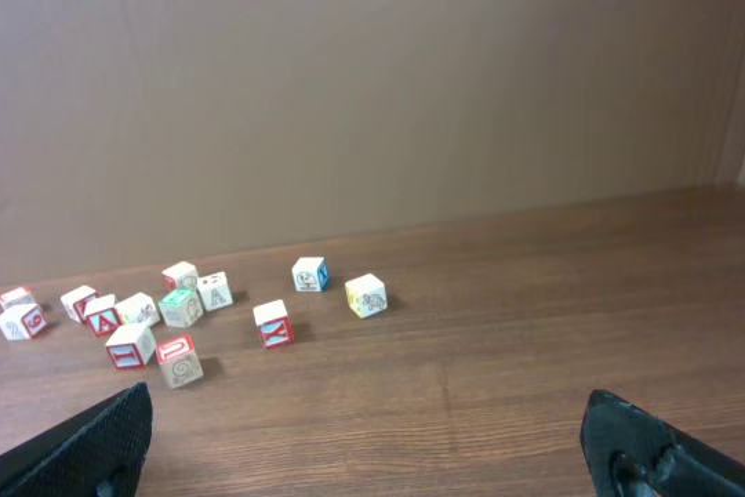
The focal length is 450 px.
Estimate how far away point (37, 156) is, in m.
0.577
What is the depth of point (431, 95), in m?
0.567
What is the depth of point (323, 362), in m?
0.401
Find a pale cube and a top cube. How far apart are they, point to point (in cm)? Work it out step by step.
Pale cube: pixel (180, 304), depth: about 47.4 cm
Top cube: pixel (311, 267), depth: about 50.7 cm
Offset in the image plane: about 14.1 cm
Depth offset = 50.7 - 47.4 = 3.3 cm
Total distance = sqrt(offset in the image plane^2 + depth offset^2) = sqrt(14.1^2 + 3.3^2) = 14.5 cm
